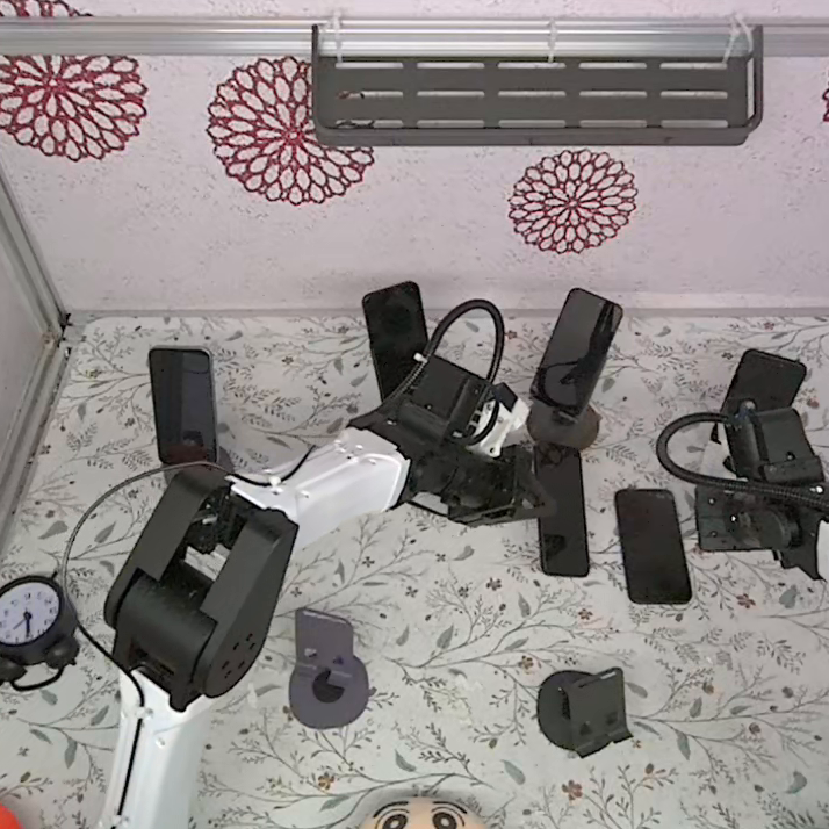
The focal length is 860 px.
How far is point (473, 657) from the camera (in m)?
0.921
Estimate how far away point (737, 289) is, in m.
1.266
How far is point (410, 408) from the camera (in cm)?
80.3
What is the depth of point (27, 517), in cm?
102.9
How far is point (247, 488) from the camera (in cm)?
59.2
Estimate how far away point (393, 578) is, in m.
0.981
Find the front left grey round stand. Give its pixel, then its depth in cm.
(329, 685), 84.6 cm
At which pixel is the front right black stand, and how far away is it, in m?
(574, 698), 0.803 m
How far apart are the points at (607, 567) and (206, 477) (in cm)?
55.6
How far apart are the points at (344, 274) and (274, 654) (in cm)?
55.5
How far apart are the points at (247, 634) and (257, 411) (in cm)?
60.1
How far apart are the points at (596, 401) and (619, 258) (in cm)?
22.1
